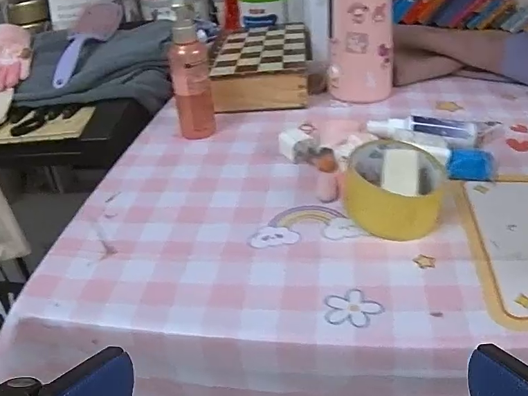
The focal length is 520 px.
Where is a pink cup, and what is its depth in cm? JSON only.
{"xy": [360, 48], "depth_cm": 62.6}
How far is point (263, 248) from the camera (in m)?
0.424
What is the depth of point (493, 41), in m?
0.722
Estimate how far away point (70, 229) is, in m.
0.458
